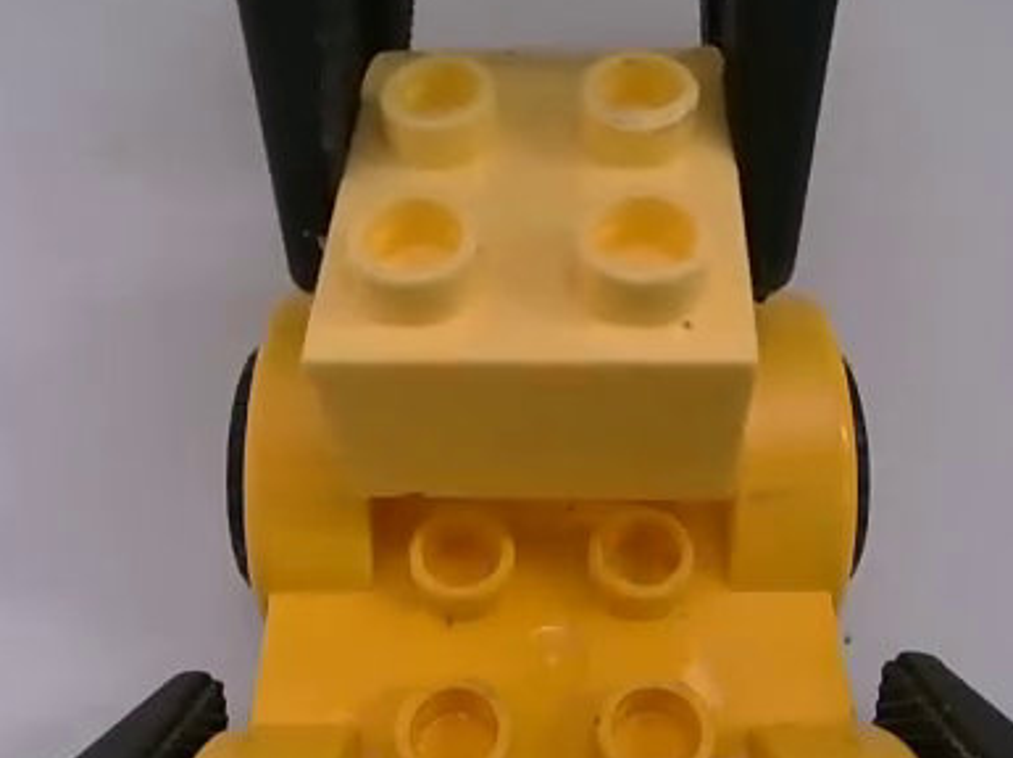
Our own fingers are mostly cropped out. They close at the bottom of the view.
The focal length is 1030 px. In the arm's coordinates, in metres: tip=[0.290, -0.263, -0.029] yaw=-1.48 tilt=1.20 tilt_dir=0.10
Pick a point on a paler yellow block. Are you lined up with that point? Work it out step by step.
Paler yellow block: pixel (538, 425)
Going straight down, the gripper lands at: (548, 724)
Gap right in the image: about 0.001 m
Gap up in the image: about 0.008 m
Image right, in the arm's axes = (cos(yaw), sin(yaw)) = (cos(-1.48), sin(-1.48)) = (0.091, -0.996)
Image up, in the arm's axes = (-sin(yaw), cos(yaw)) = (0.996, 0.091)
Move = gap right * image right + gap up * image up = 0.001 * (0.091, -0.996) + 0.008 * (0.996, 0.091) = (0.008, 0.000) m
Goal = tip + move = (0.290, -0.263) + (0.008, 0.000) = (0.298, -0.263) m
Length of the move = sqrt(0.008^2 + 0.000^2) = 0.008 m
Lined up (within 0.02 m)? 0.008 < 0.02, so yes
